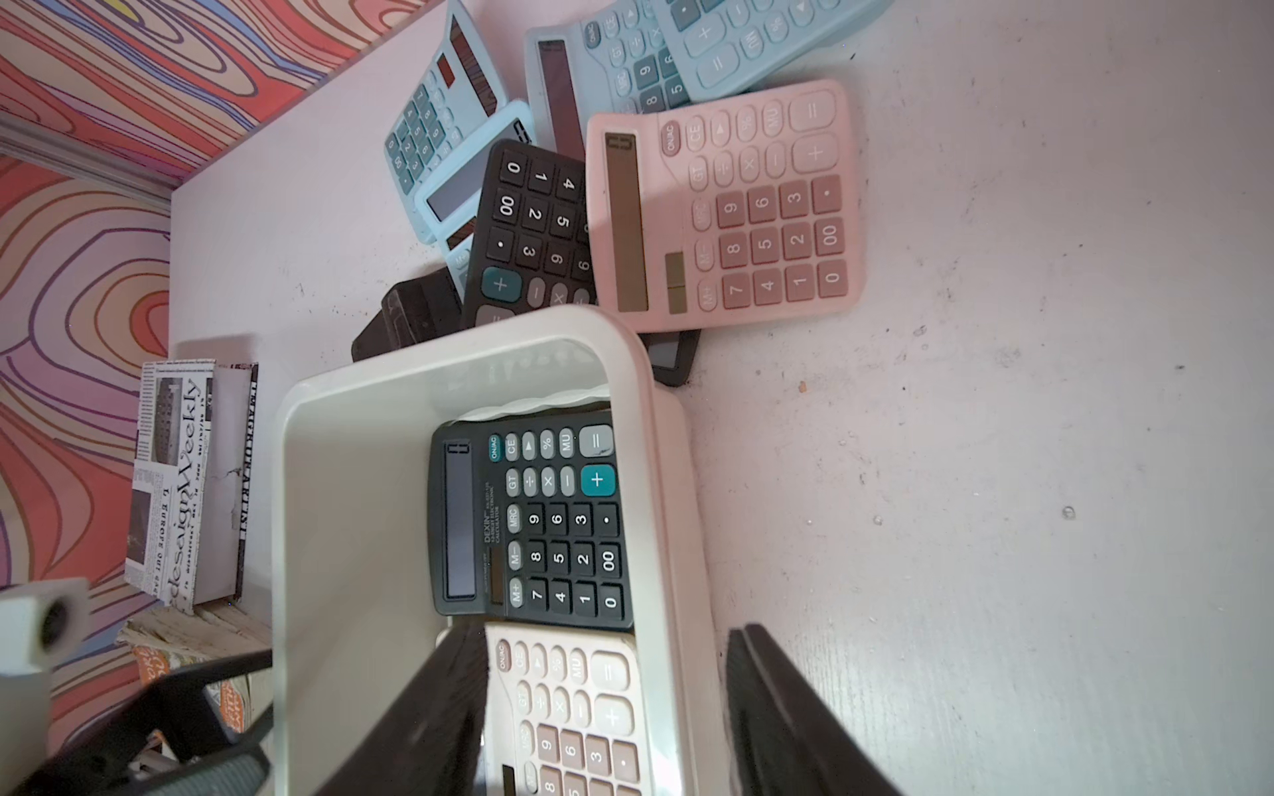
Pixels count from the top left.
Operator: In the camera's view, which way would the newspaper @ column 174, row 418 need to slide to line up with the black calculator @ column 524, row 485: left or right?
Robot: Right
Operator: Suppose you tipped the photo onto its side so its top edge faced right. Which of the blue calculator @ column 458, row 97 or the black calculator @ column 524, row 485 would sit nearer the right edge?
Robot: The blue calculator
Operator: With a gradient filter shading the lower part of the frame, which of the black calculator @ column 524, row 485 or the pink calculator @ column 723, row 186 receives heavier shading?
Robot: The black calculator
Operator: Would a student be correct in claiming the camera is closer to the newspaper @ column 174, row 418 than to the pink calculator @ column 723, row 186?
Robot: No
Operator: From the camera, which is not to the left of the other, the newspaper @ column 174, row 418 or the blue calculator @ column 458, row 97?
Robot: The blue calculator
Operator: If this photo were printed on clear film and viewed from the front, would the blue calculator @ column 458, row 97 be on the right or left of the pink calculator @ column 723, row 186?
Robot: Left
